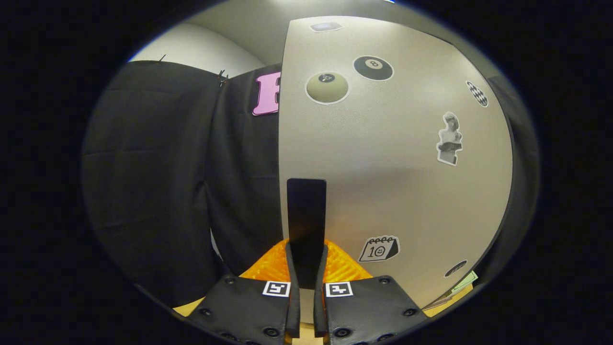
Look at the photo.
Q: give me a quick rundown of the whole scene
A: A fisheye view looks past a black and orange gripper with square black-and-white markers on it. A pale panel with scattered stickers fills the right side, with a dark upright piece at its lower left edge. Black cloth hangs on the left, with a pale surface visible above it.
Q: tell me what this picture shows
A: A gripper with two dark fingers is up against a dark upright piece on a pale, sticker-covered panel, with black cloth hanging to the left.
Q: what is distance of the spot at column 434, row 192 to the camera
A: Roughly 4.2 inches from the viewpoint.
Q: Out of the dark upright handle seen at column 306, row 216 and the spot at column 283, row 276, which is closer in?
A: The spot at column 283, row 276 is closer.
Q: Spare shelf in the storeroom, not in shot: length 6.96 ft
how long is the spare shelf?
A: The spare shelf is 6.96 ft long.
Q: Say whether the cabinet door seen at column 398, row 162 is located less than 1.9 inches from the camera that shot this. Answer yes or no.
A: No.
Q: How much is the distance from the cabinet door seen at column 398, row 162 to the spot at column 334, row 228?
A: About 3.5 inches.
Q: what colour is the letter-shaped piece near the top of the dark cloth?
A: It's pink.
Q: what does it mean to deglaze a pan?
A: Loosening the browned bits with liquid
